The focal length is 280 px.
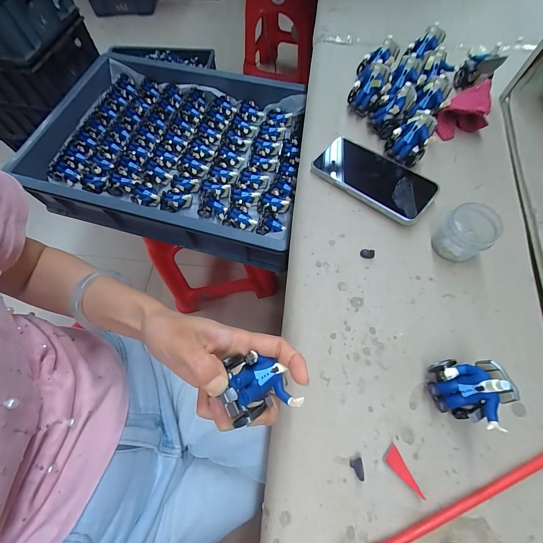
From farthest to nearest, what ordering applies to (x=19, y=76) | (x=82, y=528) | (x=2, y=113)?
(x=2, y=113)
(x=19, y=76)
(x=82, y=528)

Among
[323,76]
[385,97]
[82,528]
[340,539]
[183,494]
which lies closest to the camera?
[340,539]

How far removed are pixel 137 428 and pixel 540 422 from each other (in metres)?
0.41

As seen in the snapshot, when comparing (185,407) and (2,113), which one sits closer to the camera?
(185,407)

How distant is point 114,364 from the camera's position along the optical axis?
13.74 inches

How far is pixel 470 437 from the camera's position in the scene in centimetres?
26.0

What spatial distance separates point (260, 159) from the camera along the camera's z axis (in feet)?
2.07

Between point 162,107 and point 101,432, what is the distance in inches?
28.43

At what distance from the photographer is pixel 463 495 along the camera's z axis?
0.791 ft

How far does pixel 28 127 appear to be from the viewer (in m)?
1.28

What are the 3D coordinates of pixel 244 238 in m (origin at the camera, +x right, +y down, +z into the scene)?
(-0.045, -0.055, 0.474)

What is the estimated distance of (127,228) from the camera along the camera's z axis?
622mm

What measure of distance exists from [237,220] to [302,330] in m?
0.31

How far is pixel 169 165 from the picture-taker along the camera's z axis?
2.050 feet

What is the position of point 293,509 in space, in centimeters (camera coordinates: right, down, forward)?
(1.9, 20.5, 24.1)

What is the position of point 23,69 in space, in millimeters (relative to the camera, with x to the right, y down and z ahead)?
(-898, -730, 1010)

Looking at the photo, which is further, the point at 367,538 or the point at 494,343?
the point at 494,343

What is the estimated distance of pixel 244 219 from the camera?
55.8cm

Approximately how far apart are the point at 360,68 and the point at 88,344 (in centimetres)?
57.9

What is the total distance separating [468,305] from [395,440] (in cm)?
16.5

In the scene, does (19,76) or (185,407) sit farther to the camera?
(19,76)

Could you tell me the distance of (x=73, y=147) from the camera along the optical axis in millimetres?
660

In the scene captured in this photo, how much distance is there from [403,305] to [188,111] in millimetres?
678
